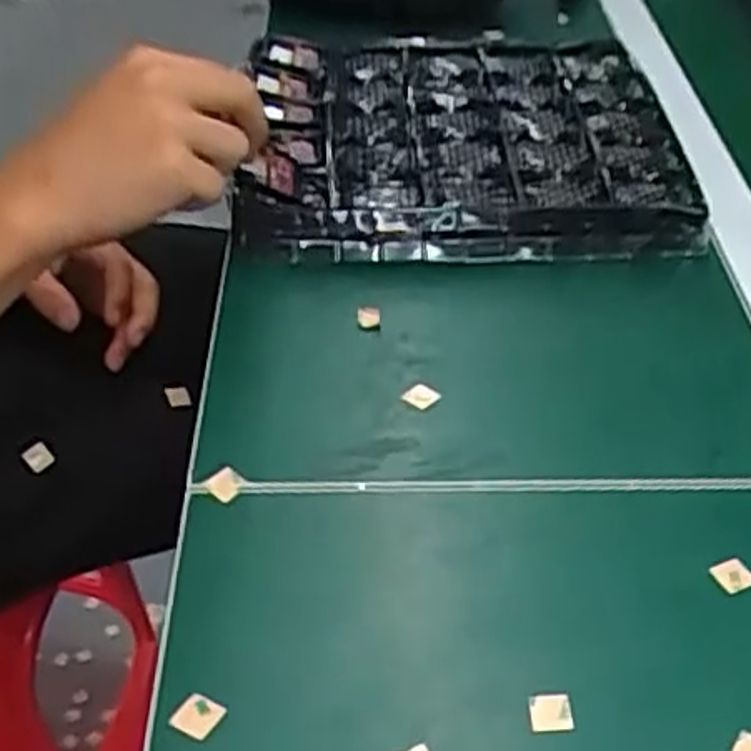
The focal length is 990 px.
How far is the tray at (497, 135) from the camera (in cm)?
66.8
